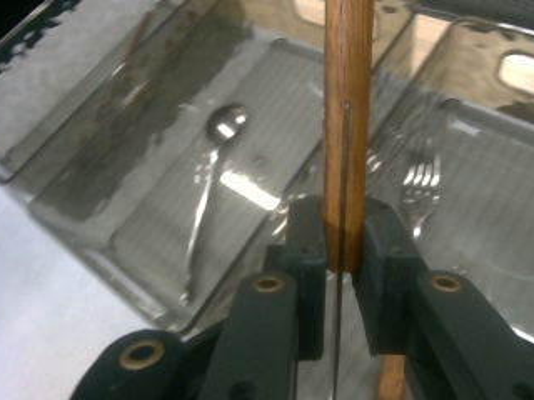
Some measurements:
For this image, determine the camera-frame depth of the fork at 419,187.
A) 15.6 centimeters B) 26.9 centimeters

B

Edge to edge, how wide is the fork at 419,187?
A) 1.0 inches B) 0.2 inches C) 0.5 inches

A

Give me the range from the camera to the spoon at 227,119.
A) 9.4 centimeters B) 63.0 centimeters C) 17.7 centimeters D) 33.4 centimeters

D

